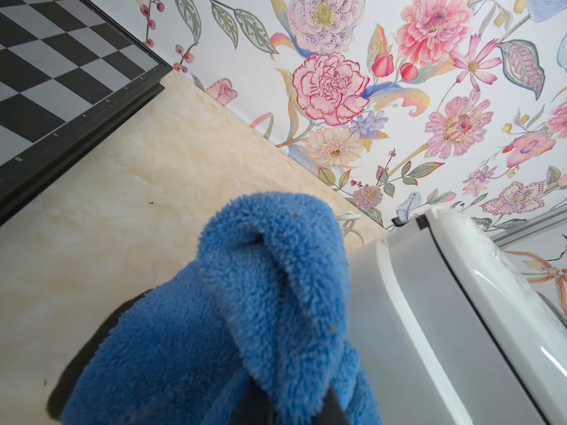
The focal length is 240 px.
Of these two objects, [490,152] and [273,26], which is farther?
[490,152]

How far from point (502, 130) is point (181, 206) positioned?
0.682 meters

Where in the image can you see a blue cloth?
(247, 293)

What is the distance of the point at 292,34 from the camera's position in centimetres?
40.5

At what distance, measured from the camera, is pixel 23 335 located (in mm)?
166

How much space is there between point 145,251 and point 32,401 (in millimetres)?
116

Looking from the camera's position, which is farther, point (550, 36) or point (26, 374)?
point (550, 36)

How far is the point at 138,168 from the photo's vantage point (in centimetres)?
28.2

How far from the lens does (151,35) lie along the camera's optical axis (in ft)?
1.349

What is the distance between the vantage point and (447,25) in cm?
39.1

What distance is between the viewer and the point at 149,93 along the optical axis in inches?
13.50

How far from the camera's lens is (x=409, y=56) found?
1.393 feet

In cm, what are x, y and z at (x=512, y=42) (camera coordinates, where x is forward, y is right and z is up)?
(40.6, 40.7, 28.3)

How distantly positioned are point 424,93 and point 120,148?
533 millimetres

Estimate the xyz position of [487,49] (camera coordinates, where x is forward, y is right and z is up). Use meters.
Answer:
(0.413, 0.368, 0.276)

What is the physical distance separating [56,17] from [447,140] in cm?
69.2

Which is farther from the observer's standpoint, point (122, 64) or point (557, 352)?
point (122, 64)

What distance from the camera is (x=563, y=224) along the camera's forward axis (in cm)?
68.0
